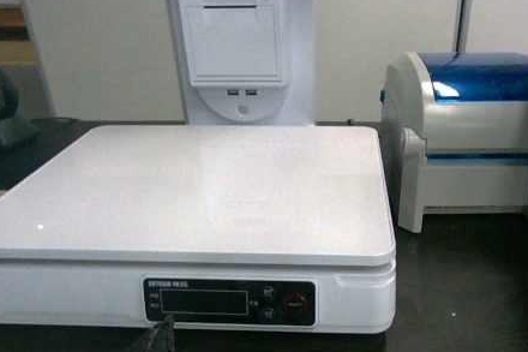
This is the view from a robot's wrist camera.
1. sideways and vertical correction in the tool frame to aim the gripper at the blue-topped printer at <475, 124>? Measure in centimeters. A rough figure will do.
Right: 14 centimeters, down: 8 centimeters
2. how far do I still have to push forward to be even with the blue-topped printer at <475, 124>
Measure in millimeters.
395 millimeters
